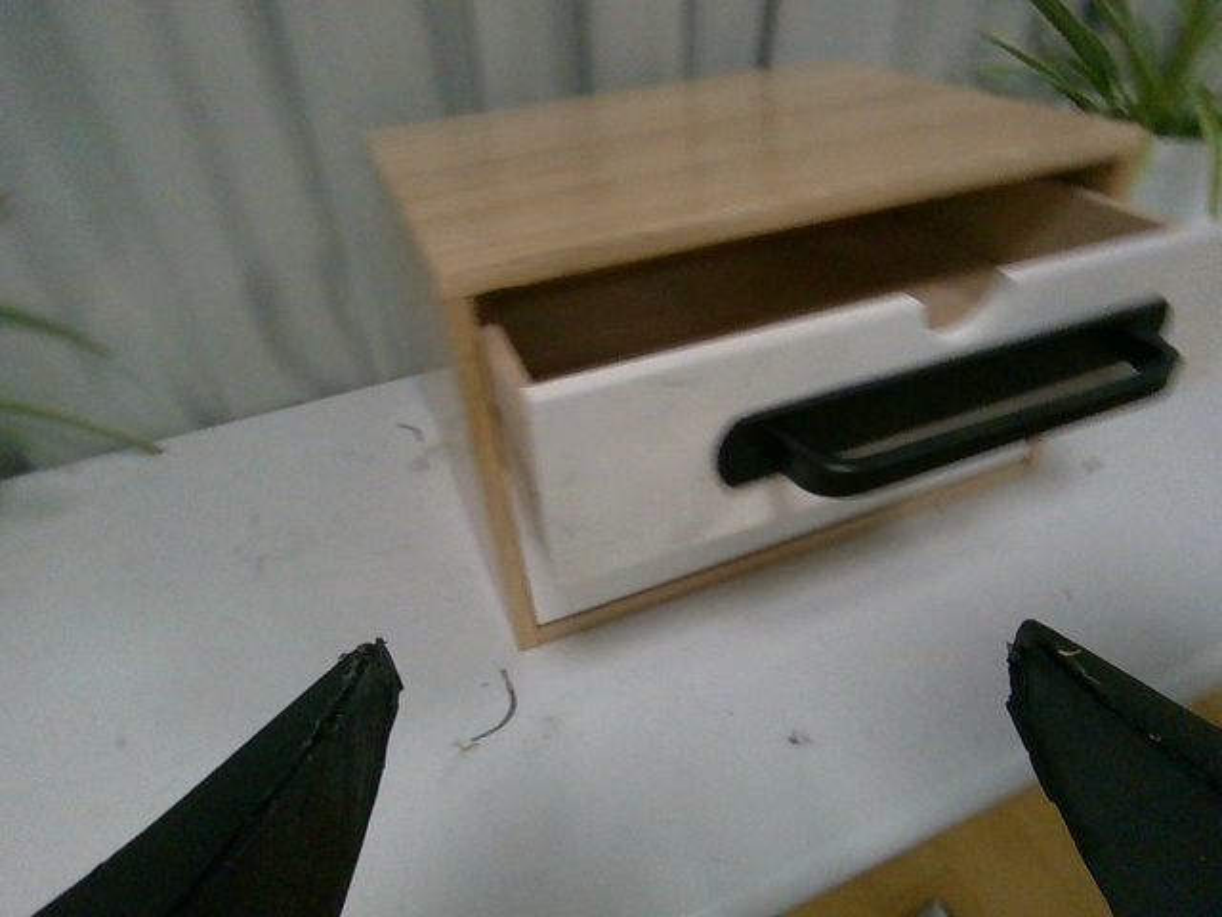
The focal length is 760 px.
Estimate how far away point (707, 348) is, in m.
0.234
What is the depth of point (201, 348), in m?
0.553
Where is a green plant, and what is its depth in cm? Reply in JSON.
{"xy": [1110, 65], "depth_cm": 67.6}
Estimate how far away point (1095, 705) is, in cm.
8.4
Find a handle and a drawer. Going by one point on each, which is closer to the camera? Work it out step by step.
Handle: at (875, 434), depth ~ 26.5 cm
Drawer: at (625, 371), depth ~ 22.7 cm
Comparison: 22.7 < 26.5
Closer to the camera: drawer
